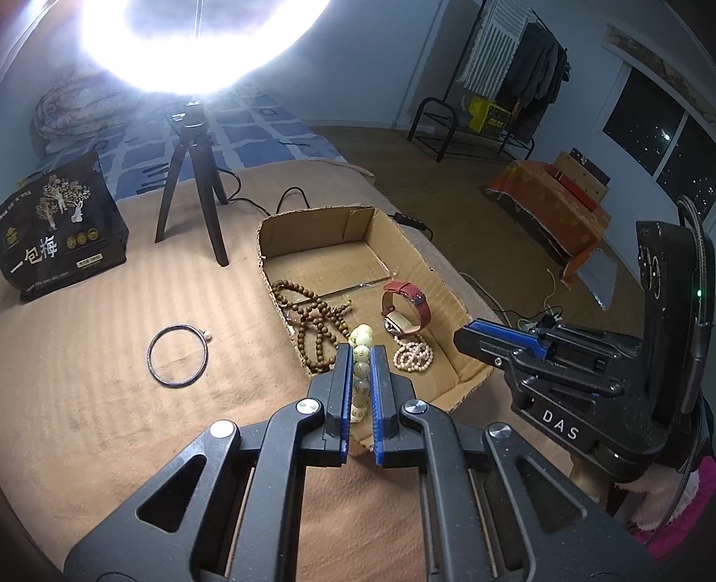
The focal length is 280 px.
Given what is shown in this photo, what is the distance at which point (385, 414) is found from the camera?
76 mm

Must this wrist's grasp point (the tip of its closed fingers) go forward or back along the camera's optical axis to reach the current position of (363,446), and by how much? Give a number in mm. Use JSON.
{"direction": "forward", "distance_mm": 41}

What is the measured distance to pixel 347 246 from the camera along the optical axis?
38.5 cm

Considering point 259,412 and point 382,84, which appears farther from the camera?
point 382,84

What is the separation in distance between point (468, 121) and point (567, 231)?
1.06 meters

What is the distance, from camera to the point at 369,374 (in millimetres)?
114

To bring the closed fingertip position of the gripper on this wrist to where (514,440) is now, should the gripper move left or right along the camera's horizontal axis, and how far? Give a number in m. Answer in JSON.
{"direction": "right", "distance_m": 0.043}

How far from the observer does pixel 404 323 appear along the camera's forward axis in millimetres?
307

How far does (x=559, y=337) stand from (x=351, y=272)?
25.7cm

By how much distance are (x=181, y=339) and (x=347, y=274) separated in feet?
0.70

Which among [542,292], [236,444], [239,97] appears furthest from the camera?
[542,292]

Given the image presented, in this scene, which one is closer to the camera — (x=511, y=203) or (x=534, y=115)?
(x=511, y=203)

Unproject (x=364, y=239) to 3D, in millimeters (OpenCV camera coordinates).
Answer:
(8, -62, 399)

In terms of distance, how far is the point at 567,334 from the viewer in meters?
0.14

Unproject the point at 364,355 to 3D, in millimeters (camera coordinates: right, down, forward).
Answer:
(2, 31, 116)

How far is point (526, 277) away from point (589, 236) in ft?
1.61

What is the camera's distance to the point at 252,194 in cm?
42.0

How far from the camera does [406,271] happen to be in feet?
1.13

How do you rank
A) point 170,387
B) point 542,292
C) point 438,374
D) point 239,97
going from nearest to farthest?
1. point 170,387
2. point 438,374
3. point 239,97
4. point 542,292

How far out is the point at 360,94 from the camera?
1.54 meters

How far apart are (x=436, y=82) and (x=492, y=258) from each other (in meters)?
1.60

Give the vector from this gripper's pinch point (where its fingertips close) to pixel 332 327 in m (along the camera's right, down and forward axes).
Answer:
(-0.028, 0.014, 0.167)

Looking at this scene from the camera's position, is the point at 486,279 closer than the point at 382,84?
Yes

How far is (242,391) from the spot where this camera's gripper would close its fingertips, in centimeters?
16.3

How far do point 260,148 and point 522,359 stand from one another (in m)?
0.64

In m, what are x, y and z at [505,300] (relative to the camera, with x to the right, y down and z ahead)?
(0.539, 0.065, 0.916)

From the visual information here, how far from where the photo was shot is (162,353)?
0.23m
